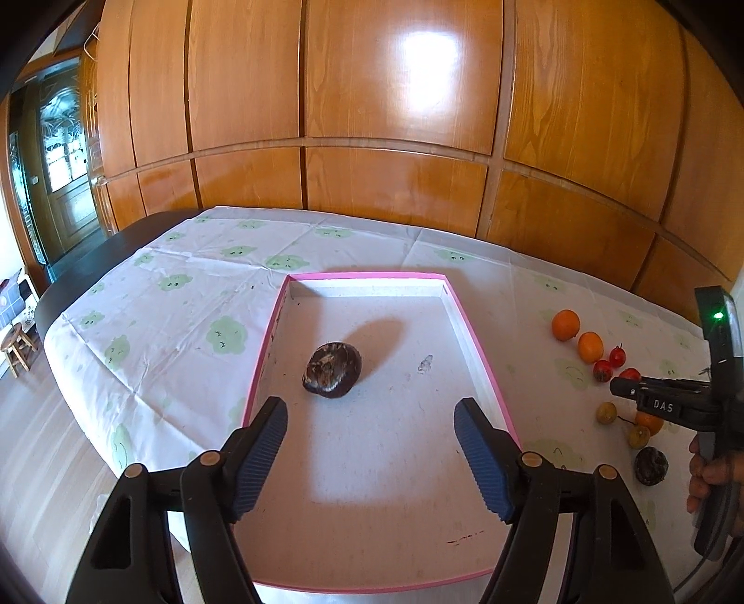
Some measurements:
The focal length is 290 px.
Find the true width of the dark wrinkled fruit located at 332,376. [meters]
About 0.041 m.
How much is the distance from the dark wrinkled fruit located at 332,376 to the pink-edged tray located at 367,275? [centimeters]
About 14.8 cm.
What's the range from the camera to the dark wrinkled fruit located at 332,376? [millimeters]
About 215 mm.
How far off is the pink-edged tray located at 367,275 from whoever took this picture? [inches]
About 12.8 in.
